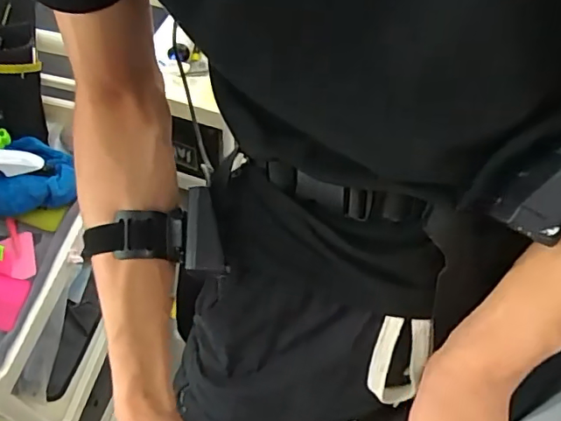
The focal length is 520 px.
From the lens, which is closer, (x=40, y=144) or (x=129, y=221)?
(x=129, y=221)

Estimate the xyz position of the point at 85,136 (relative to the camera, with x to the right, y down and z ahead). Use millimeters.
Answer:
(-147, -55, 376)

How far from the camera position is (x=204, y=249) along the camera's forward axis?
0.39 metres

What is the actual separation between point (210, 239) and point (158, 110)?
109 mm

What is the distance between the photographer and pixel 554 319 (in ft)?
1.05

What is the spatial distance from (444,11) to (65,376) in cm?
87.7

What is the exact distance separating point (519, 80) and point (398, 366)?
0.24m

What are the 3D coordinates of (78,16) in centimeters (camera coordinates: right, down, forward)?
(-12.8, -12.3, 31.8)

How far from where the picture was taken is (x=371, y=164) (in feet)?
1.06

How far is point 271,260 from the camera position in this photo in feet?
1.34

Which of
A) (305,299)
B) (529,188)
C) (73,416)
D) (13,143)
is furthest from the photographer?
(73,416)

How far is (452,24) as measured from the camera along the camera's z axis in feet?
0.85

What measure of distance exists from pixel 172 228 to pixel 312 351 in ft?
0.51

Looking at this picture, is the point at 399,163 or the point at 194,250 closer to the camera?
the point at 399,163

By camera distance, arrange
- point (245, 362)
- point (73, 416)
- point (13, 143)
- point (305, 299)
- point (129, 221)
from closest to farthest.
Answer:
point (129, 221), point (305, 299), point (245, 362), point (13, 143), point (73, 416)

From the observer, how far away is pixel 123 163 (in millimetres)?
377

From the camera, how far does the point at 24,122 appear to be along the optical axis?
0.76 m

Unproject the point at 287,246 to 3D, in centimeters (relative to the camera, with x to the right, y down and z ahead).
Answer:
(0.4, 2.8, 39.8)

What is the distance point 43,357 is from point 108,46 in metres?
0.70

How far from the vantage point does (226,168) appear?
0.41 m

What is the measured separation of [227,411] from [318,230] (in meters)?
0.26

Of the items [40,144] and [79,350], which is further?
[79,350]

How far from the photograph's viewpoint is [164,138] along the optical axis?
1.327 feet
